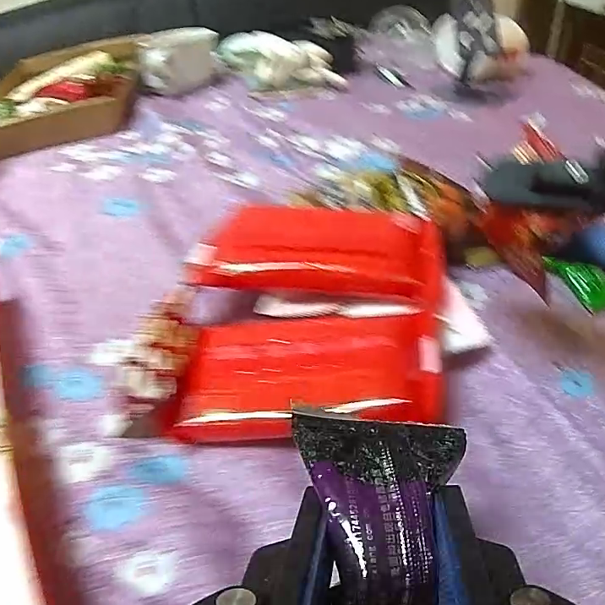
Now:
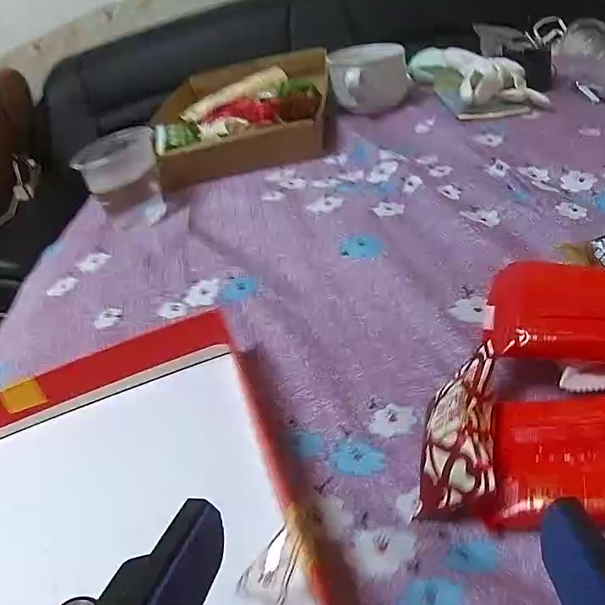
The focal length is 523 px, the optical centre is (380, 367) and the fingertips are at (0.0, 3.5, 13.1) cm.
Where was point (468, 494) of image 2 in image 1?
[149, 405]
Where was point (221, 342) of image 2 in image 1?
out of view
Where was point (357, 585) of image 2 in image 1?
[55, 495]
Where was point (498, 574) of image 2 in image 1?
[183, 483]
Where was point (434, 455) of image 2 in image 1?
[129, 373]
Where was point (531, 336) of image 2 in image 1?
[233, 267]
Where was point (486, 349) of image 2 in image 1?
[190, 280]
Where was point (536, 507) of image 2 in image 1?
[218, 419]
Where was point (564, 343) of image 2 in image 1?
[265, 272]
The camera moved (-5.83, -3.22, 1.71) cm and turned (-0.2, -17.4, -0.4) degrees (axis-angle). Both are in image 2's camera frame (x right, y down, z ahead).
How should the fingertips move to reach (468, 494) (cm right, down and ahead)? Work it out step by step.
Same point in image 1: (149, 405)
Lens distortion: too large to triangulate
Estimated depth: about 17.7 cm
Right of the camera: about 3.1 cm
Down from the camera: about 4.5 cm
From the fingertips = (right, down, depth) - fingertips = (3.1, 4.5, 17.7) - (0.0, 3.5, 13.1) = (3.1, 1.0, 4.6) cm
Would the fingertips close on that exact spot? no
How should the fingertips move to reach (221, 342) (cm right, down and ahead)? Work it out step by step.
Same point in image 1: out of view, so can't triangulate
Estimated depth: about 26.2 cm
Right of the camera: about -8.2 cm
Down from the camera: about -1.3 cm
From the fingertips = (right, down, depth) - fingertips = (-8.2, -1.3, 26.2) - (0.0, 3.5, 13.1) = (-8.2, -4.8, 13.1) cm
Would the fingertips close on that exact spot? no
